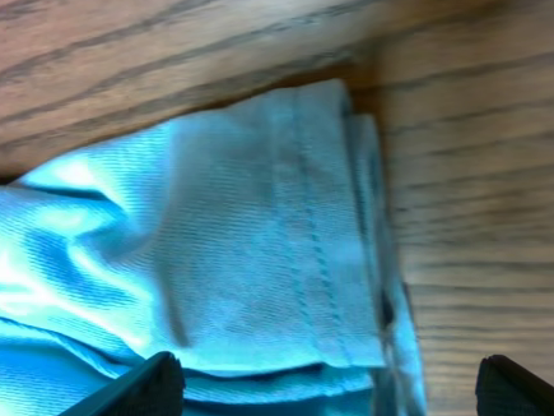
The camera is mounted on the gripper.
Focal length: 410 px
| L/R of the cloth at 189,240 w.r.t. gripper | left |
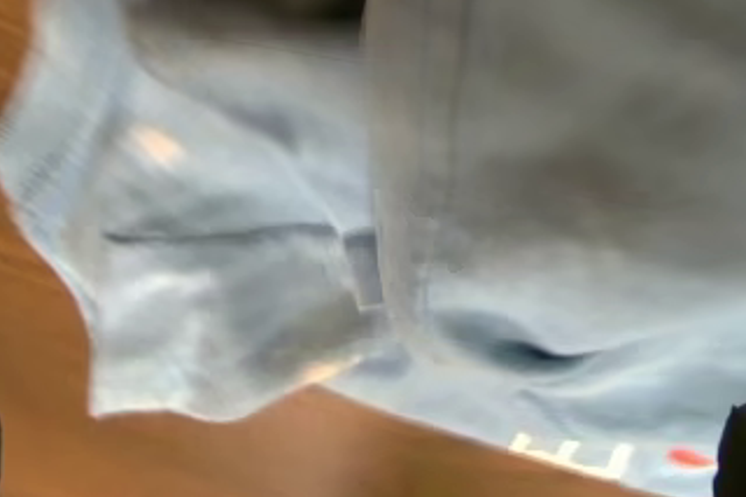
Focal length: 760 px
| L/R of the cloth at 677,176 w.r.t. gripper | right |
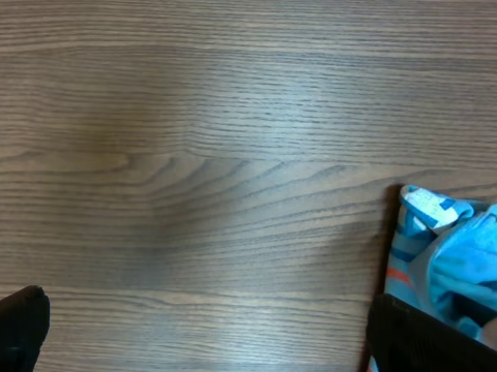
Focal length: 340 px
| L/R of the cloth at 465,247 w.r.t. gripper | right |
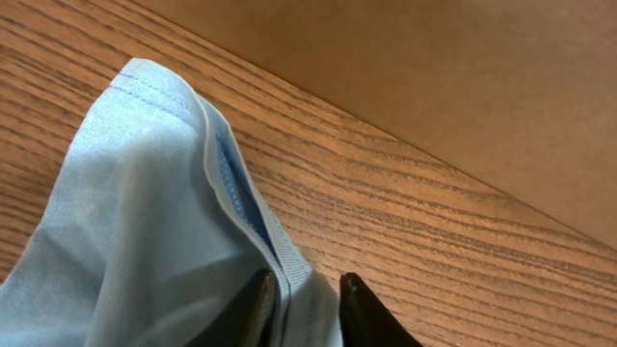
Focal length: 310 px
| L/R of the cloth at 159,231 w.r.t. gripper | left |
